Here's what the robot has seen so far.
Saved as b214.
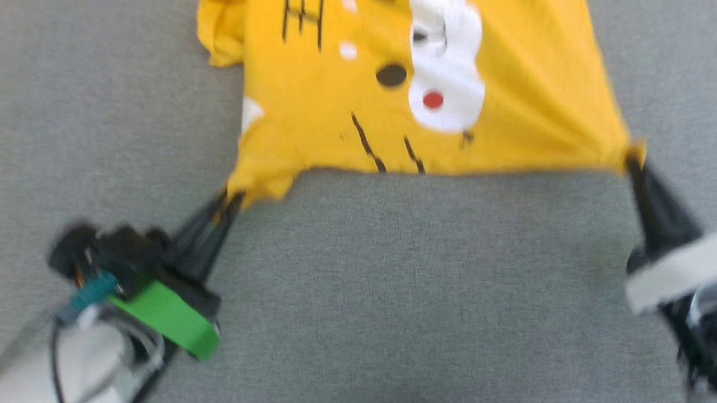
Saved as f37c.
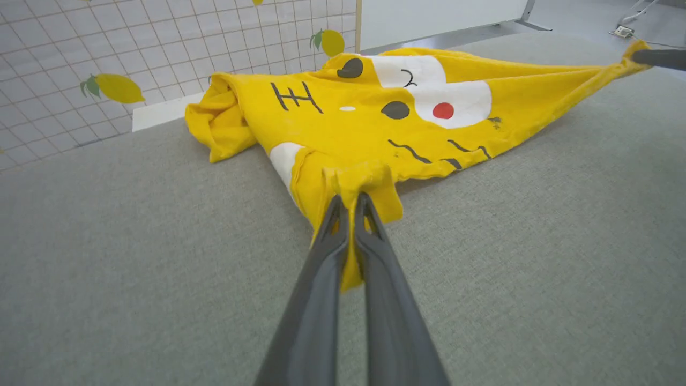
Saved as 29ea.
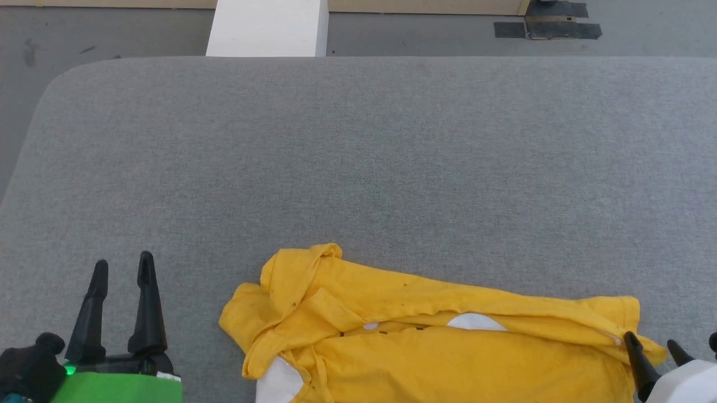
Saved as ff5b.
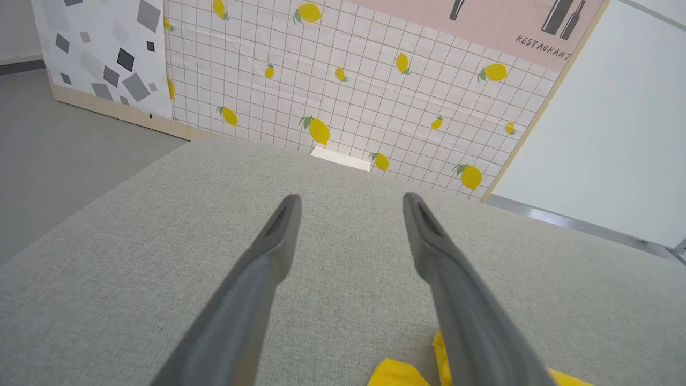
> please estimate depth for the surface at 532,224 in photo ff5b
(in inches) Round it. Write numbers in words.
Eighteen inches
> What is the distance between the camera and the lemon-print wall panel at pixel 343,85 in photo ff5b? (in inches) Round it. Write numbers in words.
Thirty-four inches
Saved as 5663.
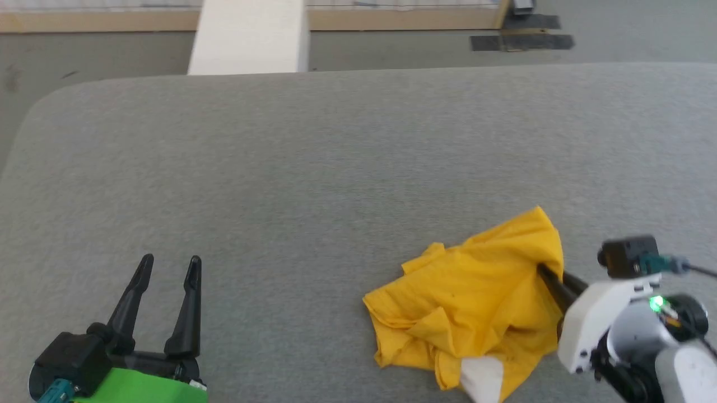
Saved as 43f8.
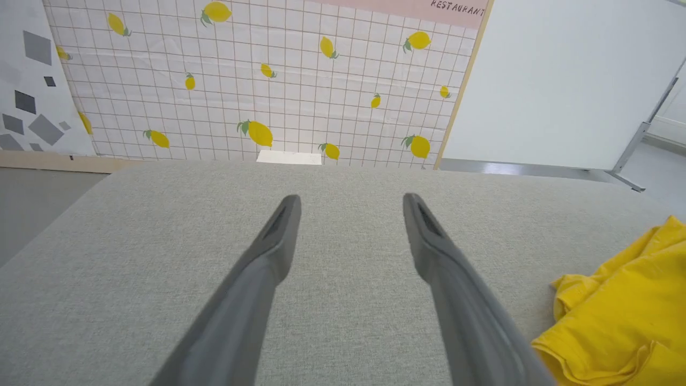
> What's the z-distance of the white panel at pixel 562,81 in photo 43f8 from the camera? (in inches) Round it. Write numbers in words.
Forty-three inches
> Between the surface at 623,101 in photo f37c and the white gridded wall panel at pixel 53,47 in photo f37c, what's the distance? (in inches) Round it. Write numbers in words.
Forty inches
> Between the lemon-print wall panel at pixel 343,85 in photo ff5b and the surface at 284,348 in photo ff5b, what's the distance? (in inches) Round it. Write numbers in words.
Thirty-two inches
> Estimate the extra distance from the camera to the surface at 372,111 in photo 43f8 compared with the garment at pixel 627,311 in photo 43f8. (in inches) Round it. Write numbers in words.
Twenty-eight inches
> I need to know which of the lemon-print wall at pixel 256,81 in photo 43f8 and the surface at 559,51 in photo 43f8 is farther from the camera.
The surface at 559,51 in photo 43f8
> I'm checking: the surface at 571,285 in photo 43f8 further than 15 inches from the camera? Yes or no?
No
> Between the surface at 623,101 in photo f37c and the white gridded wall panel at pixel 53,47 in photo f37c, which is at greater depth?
The white gridded wall panel at pixel 53,47 in photo f37c
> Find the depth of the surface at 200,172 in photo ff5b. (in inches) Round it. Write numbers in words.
Fourteen inches
